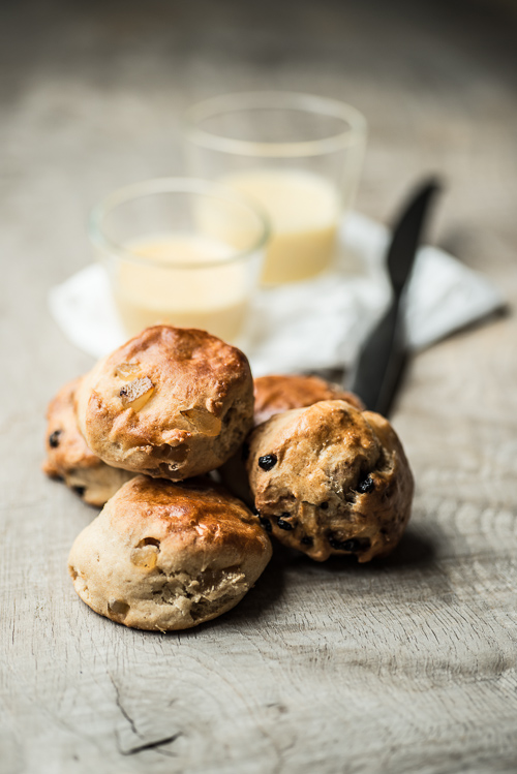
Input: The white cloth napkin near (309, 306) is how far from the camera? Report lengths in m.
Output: Close to 0.565 meters.
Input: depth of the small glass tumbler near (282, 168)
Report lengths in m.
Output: It's roughly 0.606 meters from the lens.
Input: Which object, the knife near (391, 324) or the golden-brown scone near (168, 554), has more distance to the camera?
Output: Looks like the knife.
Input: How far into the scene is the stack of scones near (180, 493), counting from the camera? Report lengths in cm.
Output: Somewhere near 39.3 centimeters.
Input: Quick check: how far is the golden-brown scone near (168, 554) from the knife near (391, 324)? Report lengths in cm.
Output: Just about 18.4 centimeters.
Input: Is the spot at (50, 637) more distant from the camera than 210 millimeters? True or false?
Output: true
